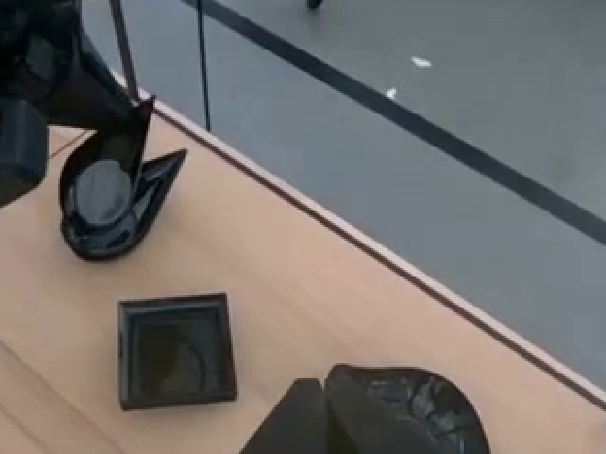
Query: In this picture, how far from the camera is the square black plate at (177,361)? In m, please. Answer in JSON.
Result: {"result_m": 0.354}
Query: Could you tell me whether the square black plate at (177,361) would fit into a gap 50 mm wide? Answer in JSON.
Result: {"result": false}
